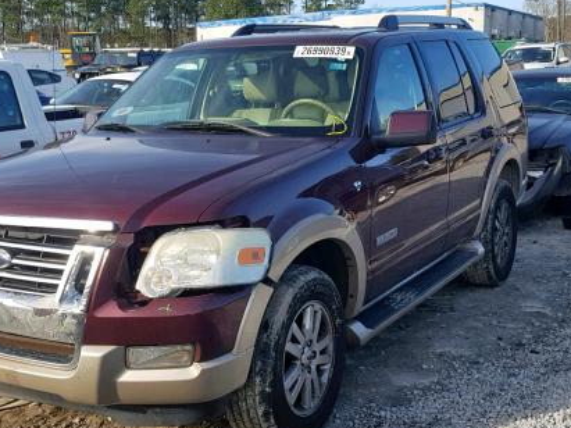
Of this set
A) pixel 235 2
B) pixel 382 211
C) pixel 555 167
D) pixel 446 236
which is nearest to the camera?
pixel 382 211

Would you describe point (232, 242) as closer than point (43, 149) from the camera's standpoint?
Yes

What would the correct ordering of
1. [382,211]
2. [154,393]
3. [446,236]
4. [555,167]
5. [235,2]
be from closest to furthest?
1. [154,393]
2. [382,211]
3. [446,236]
4. [555,167]
5. [235,2]

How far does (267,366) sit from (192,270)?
0.56 metres

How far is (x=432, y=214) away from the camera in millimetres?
4970

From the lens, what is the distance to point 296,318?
3.53 meters

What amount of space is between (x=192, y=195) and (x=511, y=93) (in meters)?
4.21

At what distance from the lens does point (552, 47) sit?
70.3ft

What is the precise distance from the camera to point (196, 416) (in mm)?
3119

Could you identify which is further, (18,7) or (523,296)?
(18,7)

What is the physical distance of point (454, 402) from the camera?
419 centimetres

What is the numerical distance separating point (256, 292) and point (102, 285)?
0.63 meters

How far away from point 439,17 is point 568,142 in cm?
266

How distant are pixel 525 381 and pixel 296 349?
5.39 feet

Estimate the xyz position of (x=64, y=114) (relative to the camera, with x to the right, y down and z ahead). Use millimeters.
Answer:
(-2613, -1176, 9114)

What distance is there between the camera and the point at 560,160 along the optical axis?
26.3ft

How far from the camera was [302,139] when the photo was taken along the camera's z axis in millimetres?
4142

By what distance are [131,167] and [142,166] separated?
0.05 meters

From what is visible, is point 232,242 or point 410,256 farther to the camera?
point 410,256

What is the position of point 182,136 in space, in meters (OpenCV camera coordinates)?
(-0.57, -0.43, 4.28)

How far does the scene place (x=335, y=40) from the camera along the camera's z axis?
15.2 feet

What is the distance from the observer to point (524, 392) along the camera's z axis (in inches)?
170

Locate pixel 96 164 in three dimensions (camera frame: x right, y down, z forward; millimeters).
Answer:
(-909, -237, 3710)
